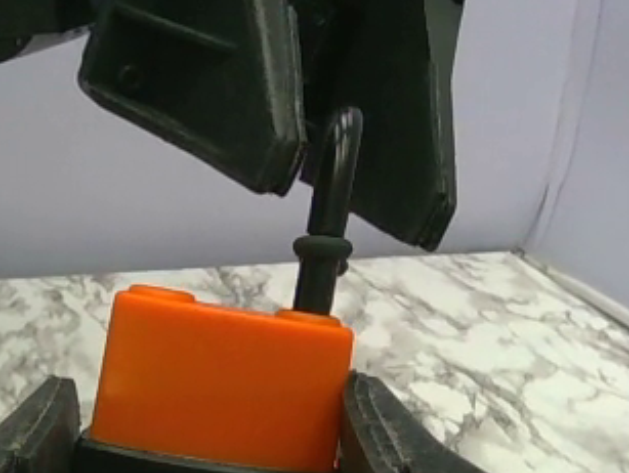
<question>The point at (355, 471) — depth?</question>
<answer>11.4 cm</answer>
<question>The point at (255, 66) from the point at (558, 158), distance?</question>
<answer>84.1 cm</answer>
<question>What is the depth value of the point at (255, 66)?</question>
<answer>16.9 cm</answer>
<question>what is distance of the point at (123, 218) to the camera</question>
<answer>80.0 cm</answer>
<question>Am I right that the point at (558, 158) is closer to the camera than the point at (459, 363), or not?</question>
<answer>no</answer>
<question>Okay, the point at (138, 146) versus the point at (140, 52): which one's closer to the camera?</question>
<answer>the point at (140, 52)</answer>
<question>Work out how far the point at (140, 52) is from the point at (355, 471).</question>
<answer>12.7 cm</answer>
